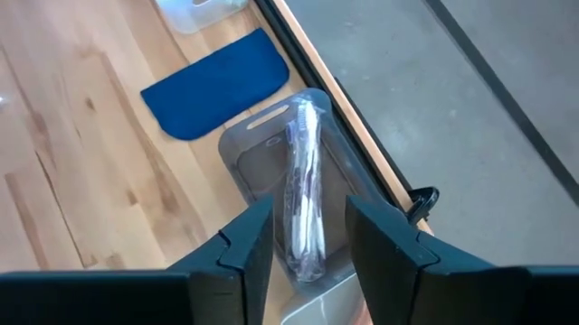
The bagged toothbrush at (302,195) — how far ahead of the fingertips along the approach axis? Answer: Around 20.6 cm forward.
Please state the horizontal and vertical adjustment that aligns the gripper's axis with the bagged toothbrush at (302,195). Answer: The gripper should go 0.6 cm right and 10.1 cm down.
